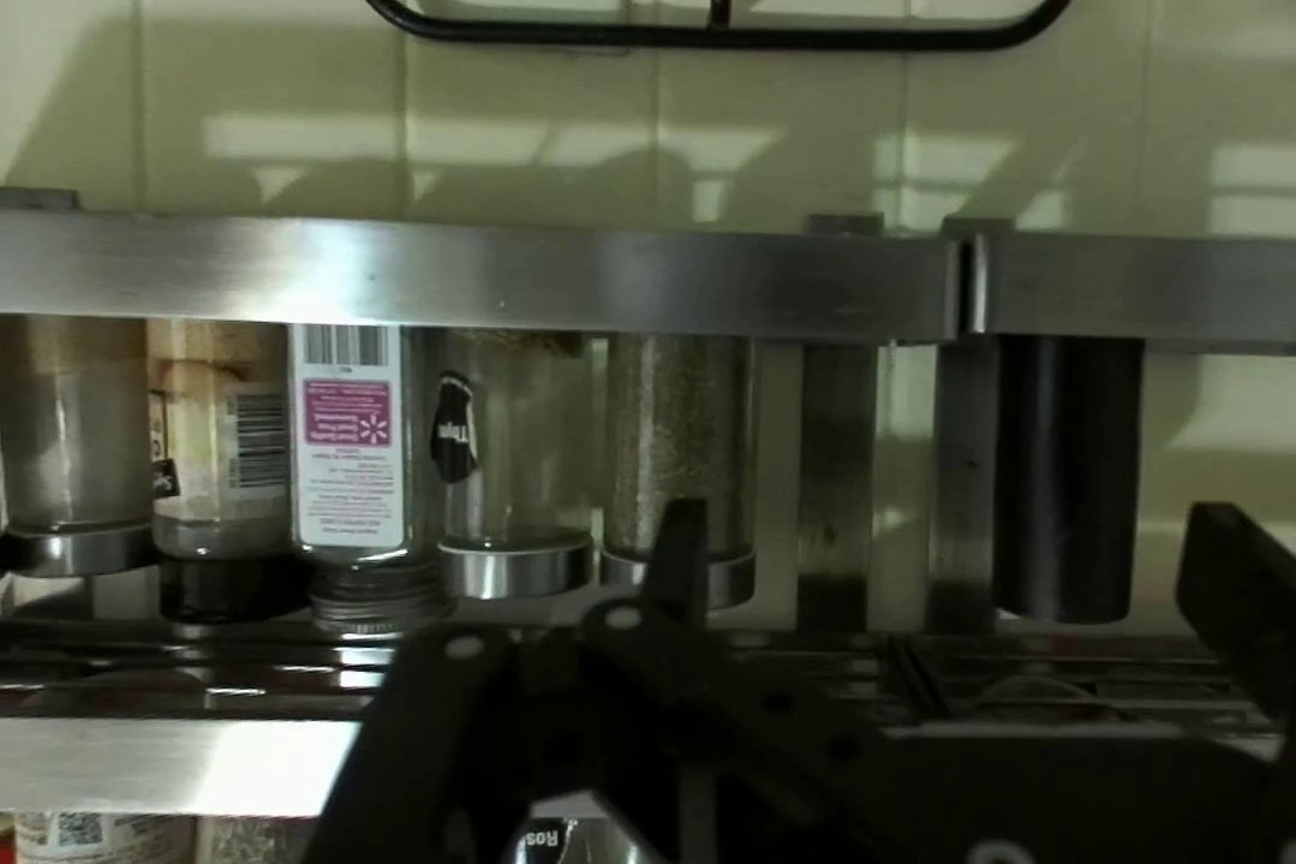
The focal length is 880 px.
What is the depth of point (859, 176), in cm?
29.9
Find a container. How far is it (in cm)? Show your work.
Position in the image: (680, 376)
Opposite edges: (609, 470), (750, 473)
Size in the image = sqrt((750 - 609)^2 + (473 - 470)^2) = 141 px
Actual size: about 4.0 cm
Depth = focal length * actual size / size in the image = 880 * 4.0 / 141 = 25.0 cm
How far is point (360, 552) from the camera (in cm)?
26.5
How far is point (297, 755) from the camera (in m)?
0.23
